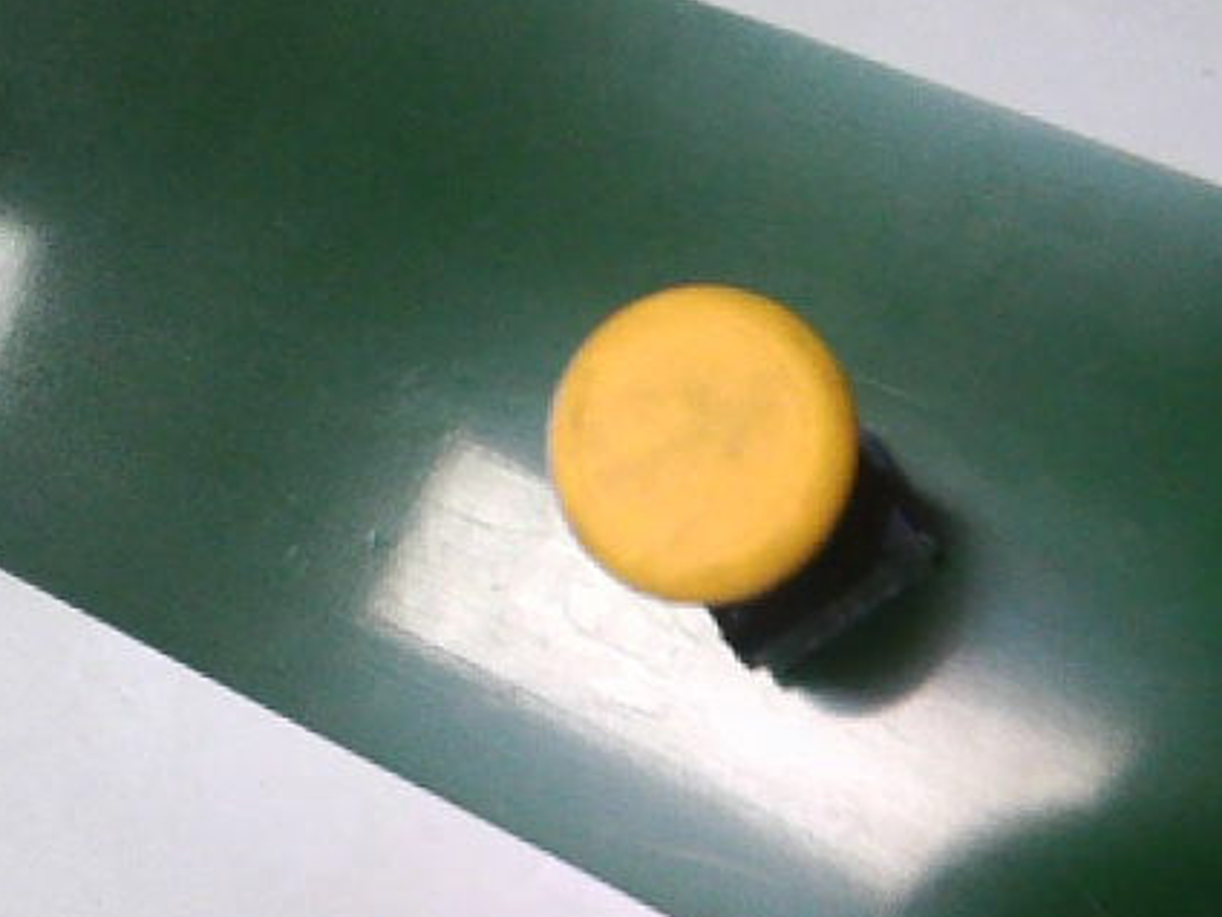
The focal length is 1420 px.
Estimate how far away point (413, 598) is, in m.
0.250
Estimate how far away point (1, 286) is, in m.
0.274
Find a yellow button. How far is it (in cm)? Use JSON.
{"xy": [701, 410], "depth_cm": 15.4}
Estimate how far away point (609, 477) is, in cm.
15.5
